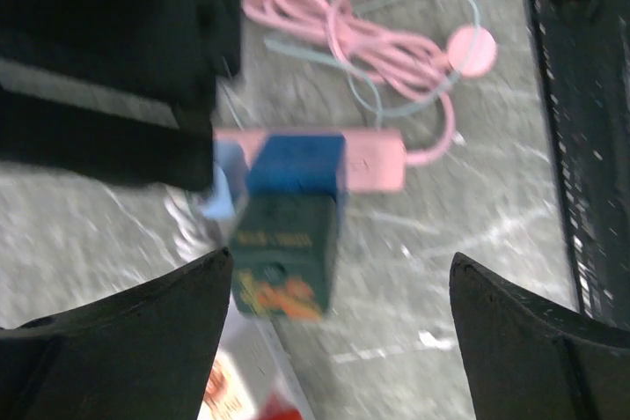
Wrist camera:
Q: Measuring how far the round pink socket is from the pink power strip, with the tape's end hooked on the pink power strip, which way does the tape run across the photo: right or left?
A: right
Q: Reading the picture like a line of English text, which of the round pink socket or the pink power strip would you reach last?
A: the round pink socket
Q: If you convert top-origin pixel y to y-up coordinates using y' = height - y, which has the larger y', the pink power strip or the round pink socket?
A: the round pink socket
